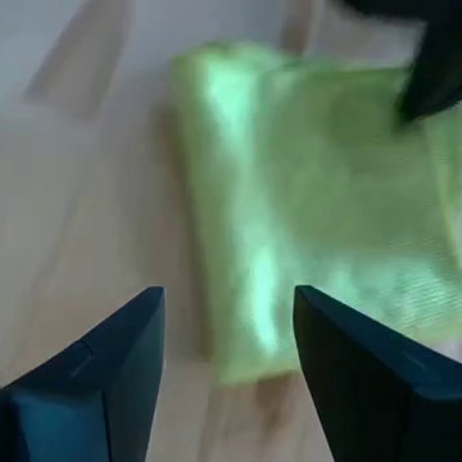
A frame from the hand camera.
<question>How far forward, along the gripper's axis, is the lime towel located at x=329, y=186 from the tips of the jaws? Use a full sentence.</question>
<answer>Projected onto the approach axis, the distance from the fingertips to the lime towel located at x=329, y=186 comes to 0.10 m.</answer>
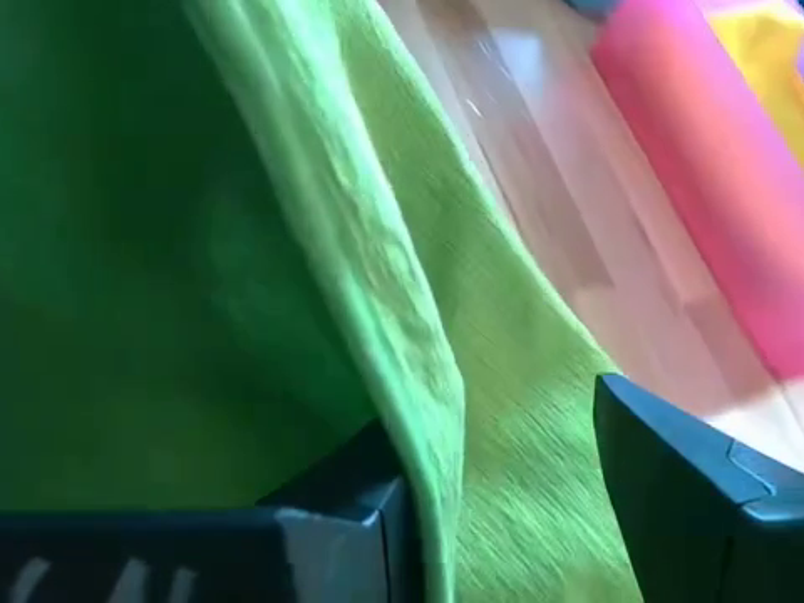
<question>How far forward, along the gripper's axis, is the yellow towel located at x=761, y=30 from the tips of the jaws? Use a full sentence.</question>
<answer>Projected onto the approach axis, the distance from the fingertips to the yellow towel located at x=761, y=30 comes to 0.33 m.</answer>
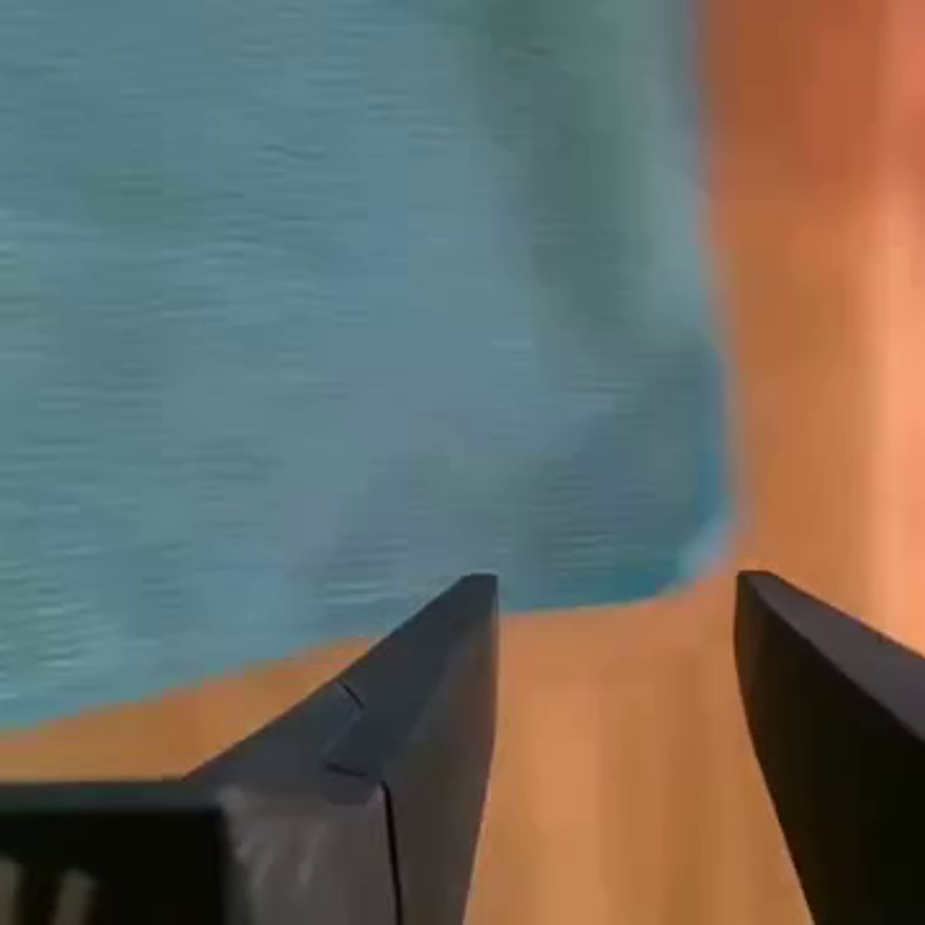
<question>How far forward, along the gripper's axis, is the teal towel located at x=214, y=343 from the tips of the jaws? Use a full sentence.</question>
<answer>Projected onto the approach axis, the distance from the fingertips to the teal towel located at x=214, y=343 comes to 0.03 m.</answer>
